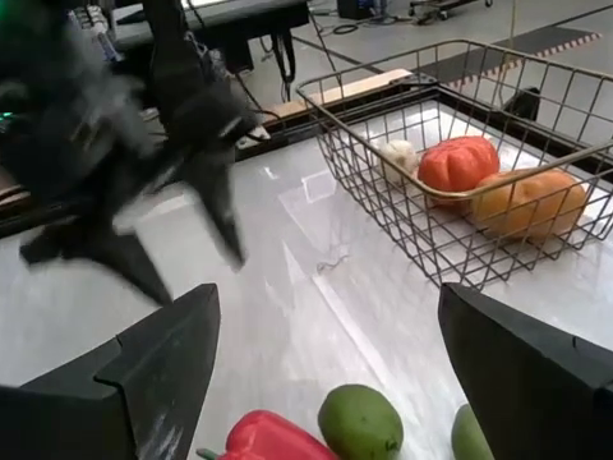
Question: Find the depth of the point at 81,228.
A: 0.55m
B: 0.27m
Answer: B

Question: distance camera the point at 511,99
A: 0.36m
B: 0.22m
C: 0.59m
Answer: C

Question: Estimate the camera's range to the point at 262,391.
A: 0.32m
B: 0.48m
Answer: A

Question: The point at 479,382 — depth?
A: 0.16m
B: 0.09m
Answer: B

Question: how far the point at 81,228 from the point at 479,382
A: 0.39m
B: 0.27m
Answer: B

Question: Does the point at 460,280 lie farther from the camera than the point at 419,437?
A: No
B: Yes
Answer: B

Question: The point at 419,437 to the point at 262,391, how far?
A: 0.06m
B: 0.12m
C: 0.23m
Answer: B

Question: i need the depth for the point at 279,185
A: 0.41m
B: 0.58m
C: 0.29m
D: 0.21m
Answer: B

